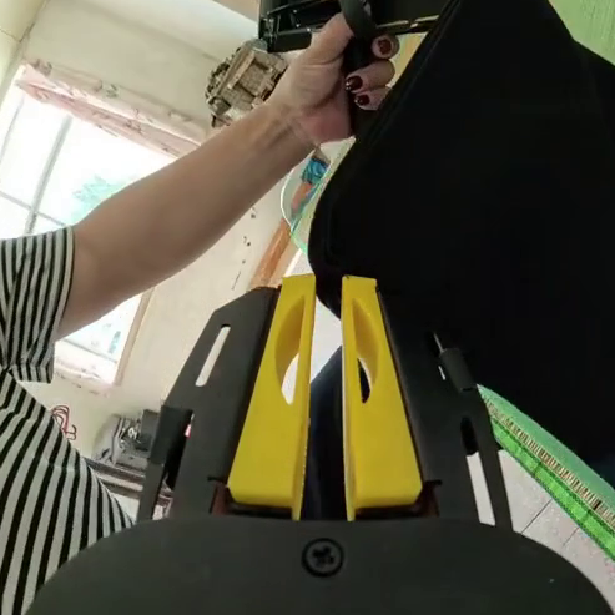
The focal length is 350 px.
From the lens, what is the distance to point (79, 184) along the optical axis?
2733 mm

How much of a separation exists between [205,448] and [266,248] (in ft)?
10.48

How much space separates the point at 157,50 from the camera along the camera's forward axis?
2344 mm

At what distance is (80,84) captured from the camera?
2.25 meters

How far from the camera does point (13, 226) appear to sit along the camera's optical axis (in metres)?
2.71

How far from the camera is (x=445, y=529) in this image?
0.05m

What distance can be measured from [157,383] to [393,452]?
375.8 centimetres

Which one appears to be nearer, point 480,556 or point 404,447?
point 480,556

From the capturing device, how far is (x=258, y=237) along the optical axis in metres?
3.13

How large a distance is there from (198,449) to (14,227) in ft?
13.09

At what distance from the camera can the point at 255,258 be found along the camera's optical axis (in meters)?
3.20

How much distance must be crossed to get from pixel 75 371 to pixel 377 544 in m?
3.93

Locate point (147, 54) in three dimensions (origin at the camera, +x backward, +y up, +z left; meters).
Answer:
(-2.334, 2.110, 1.391)

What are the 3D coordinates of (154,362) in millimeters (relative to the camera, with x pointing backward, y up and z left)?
(-3319, -556, 1532)

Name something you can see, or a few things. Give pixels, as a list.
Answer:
- black pants [570,228]

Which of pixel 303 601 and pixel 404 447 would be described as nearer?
pixel 303 601

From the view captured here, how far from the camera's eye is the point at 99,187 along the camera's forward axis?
9.146 ft
